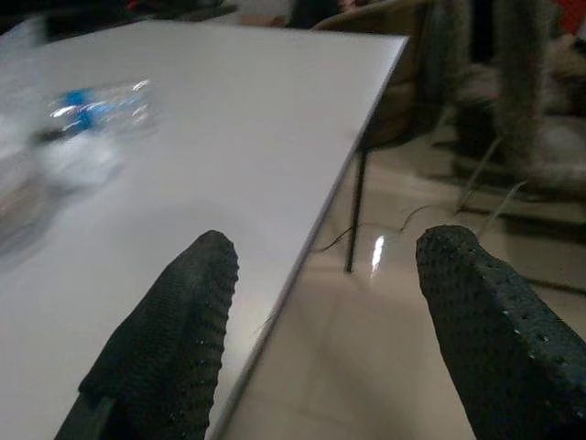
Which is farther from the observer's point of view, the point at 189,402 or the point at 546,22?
the point at 546,22

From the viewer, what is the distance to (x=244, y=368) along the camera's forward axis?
0.619 ft

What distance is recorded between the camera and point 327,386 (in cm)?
88.0

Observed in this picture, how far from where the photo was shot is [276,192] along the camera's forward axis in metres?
0.302

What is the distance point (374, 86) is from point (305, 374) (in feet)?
2.259

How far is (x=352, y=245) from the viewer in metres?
1.133

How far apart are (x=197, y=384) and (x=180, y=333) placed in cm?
1.3

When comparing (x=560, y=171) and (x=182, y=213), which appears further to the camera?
(x=560, y=171)

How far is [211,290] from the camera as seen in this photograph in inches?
3.07

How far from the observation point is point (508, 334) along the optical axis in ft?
0.203

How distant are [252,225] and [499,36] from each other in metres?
0.953

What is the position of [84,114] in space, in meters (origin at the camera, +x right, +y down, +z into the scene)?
(-0.210, -0.104, 0.367)

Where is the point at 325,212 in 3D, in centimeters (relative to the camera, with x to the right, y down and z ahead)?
(2.3, -0.6, 29.1)

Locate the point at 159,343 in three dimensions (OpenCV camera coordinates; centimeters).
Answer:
(-2.2, 2.0, 6.0)

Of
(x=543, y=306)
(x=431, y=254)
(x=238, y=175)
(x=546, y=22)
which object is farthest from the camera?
(x=546, y=22)

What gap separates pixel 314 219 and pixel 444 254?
0.189 m

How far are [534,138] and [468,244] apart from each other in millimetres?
1078

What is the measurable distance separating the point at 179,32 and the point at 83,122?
58.1cm

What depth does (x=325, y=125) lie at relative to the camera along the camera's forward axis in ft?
1.317

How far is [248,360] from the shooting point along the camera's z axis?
0.192 meters

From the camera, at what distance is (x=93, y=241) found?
0.830 ft

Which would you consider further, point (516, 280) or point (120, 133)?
point (120, 133)

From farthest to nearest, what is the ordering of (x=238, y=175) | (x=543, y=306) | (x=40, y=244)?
1. (x=238, y=175)
2. (x=40, y=244)
3. (x=543, y=306)
